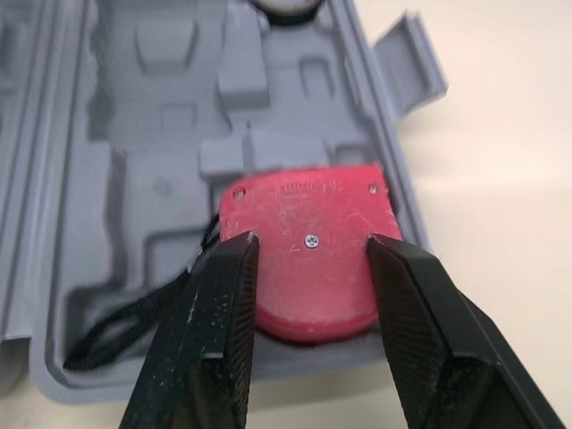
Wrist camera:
Operator: Measure the straight-line distance from pixel [387, 52] to pixel [339, 109]. (Unit: mm) Format: JSON
Robot: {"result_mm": 28}
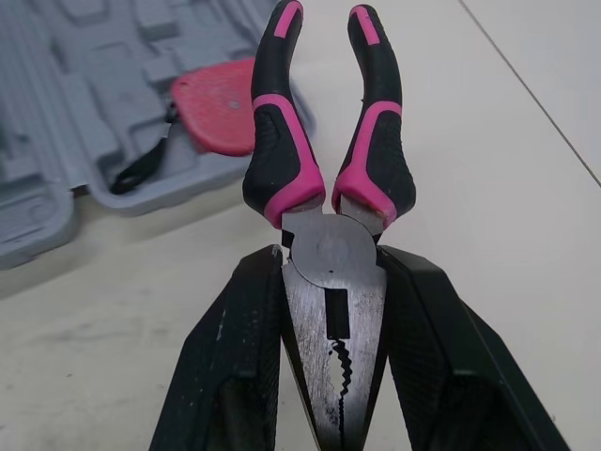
Operator: Measure the straight-line distance from pixel [233, 339] to pixel [365, 295]. (Unit: mm) Format: JSON
Robot: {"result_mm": 31}
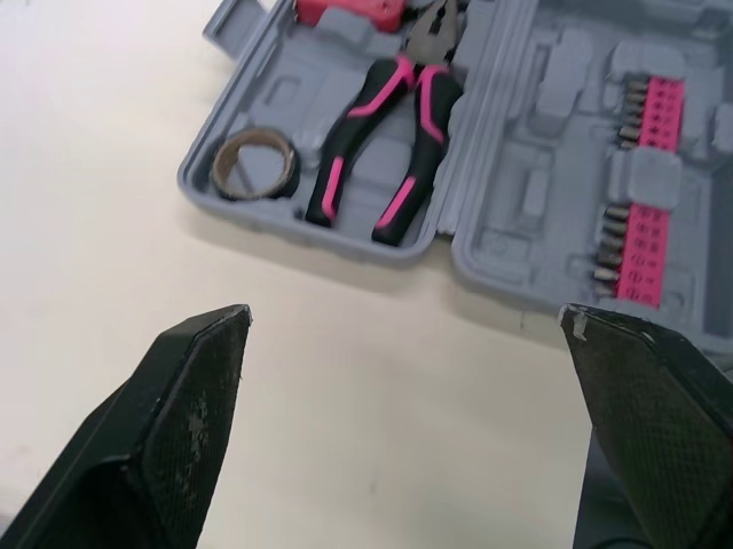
Operator: Measure the straight-line distance from pixel [356, 484] to pixel [315, 438]. (Unit: mm) Format: JSON
Robot: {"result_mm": 23}
